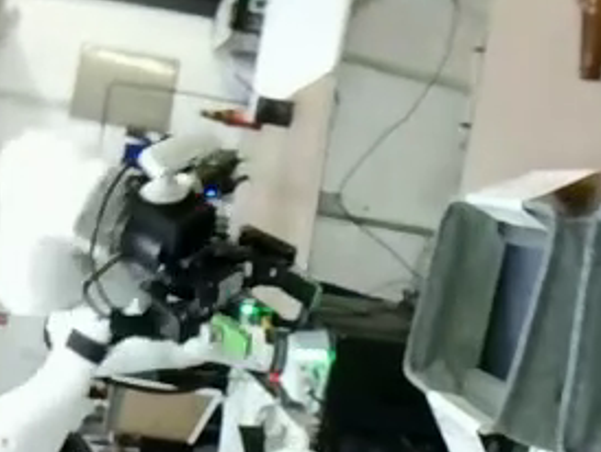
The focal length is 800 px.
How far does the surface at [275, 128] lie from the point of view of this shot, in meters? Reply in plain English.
Maybe 2.26 meters.

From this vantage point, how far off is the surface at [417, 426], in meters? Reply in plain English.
Estimated at 1.91 meters.

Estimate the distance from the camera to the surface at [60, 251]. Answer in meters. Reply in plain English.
0.69 meters, roughly.

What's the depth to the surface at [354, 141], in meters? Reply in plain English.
That's 2.02 meters.

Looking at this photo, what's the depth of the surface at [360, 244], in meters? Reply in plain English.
It's roughly 2.05 meters from the lens.

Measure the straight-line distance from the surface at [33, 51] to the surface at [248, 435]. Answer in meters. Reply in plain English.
Close to 4.23 meters.

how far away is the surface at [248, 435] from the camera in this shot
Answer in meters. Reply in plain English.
Somewhere near 2.21 meters.

